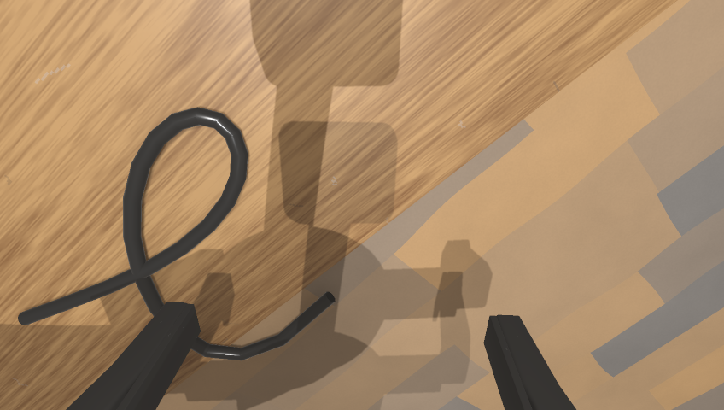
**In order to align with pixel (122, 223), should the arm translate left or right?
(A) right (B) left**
(B) left

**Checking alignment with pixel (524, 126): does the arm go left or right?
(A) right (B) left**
(A) right

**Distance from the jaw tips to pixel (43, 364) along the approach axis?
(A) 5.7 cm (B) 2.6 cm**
(B) 2.6 cm

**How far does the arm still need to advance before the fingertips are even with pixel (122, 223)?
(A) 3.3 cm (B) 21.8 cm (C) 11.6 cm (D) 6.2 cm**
(A) 3.3 cm

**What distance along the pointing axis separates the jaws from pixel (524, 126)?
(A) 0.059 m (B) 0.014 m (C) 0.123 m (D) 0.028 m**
(A) 0.059 m

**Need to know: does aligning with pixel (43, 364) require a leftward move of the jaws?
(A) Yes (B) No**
(A) Yes

